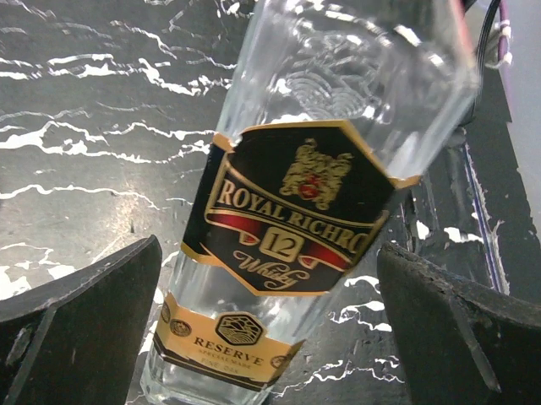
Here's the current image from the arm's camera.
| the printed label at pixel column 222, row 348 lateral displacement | left 1.8cm |
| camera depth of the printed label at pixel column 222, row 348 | 14.8cm |
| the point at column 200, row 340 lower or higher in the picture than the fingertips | lower |
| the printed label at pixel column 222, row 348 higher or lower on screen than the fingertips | lower |
